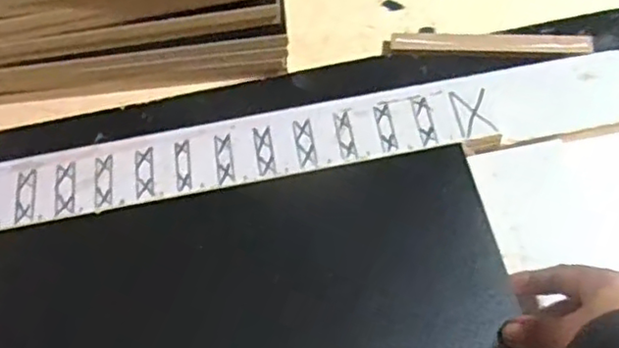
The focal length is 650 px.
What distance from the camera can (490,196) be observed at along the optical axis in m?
0.482

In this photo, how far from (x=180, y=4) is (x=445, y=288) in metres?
0.325

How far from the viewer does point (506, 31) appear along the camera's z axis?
61.2cm

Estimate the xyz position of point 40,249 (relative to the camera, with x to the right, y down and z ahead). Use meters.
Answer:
(-0.193, 0.054, 0.472)

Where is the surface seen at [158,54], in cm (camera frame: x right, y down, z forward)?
(-13.7, -10.9, 59.6)

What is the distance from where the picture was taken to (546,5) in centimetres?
61.6

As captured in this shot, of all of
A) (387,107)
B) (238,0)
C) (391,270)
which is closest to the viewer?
(391,270)

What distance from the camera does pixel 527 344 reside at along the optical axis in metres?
0.388

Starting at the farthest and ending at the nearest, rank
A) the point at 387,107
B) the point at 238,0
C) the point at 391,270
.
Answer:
the point at 238,0, the point at 387,107, the point at 391,270

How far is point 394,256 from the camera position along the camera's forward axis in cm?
45.0

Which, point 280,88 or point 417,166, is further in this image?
point 280,88

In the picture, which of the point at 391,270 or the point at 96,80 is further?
the point at 96,80

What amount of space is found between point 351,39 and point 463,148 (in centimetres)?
19.0

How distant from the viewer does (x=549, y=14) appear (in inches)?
24.07

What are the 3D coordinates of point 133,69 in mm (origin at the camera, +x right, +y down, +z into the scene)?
(-161, -96, 604)

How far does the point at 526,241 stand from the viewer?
1.525 ft

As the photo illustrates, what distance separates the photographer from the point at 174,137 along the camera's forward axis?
51.9 cm

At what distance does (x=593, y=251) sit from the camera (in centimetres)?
46.8

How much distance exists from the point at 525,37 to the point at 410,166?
208mm

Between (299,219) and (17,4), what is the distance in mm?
294

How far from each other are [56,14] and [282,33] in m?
0.190

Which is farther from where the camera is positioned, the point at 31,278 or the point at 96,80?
the point at 96,80

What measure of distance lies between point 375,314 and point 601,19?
0.373 meters
